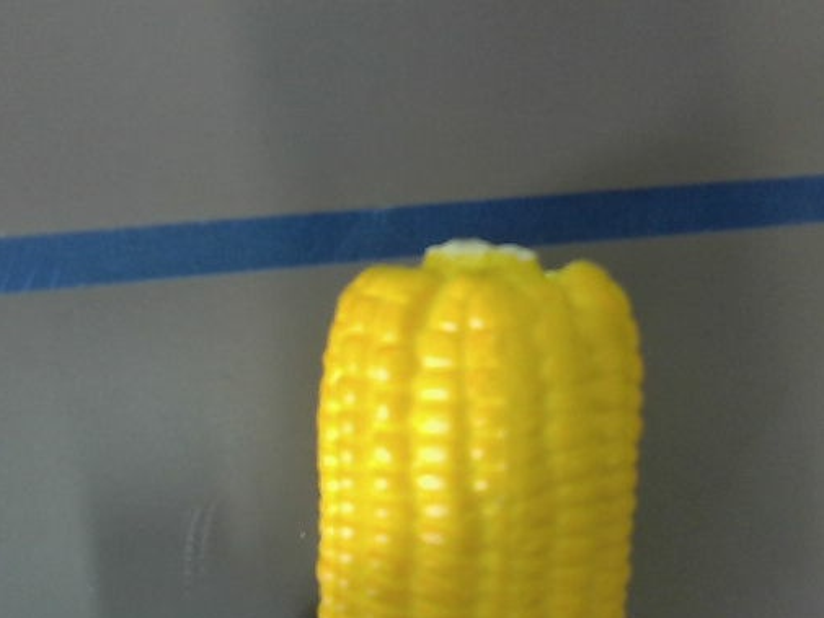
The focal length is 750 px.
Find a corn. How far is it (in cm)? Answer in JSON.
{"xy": [478, 414], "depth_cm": 10.5}
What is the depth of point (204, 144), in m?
0.138
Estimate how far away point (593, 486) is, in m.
0.111
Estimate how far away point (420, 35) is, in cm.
14.2
